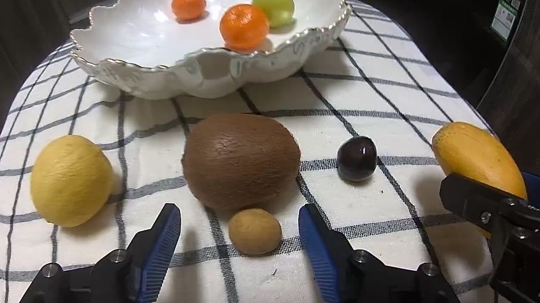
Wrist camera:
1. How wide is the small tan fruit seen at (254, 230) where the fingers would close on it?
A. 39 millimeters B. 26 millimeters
B
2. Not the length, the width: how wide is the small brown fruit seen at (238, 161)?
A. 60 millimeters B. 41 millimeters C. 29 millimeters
A
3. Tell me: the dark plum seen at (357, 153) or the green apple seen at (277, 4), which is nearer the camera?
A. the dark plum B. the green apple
A
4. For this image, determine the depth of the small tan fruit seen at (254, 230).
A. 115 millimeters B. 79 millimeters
A
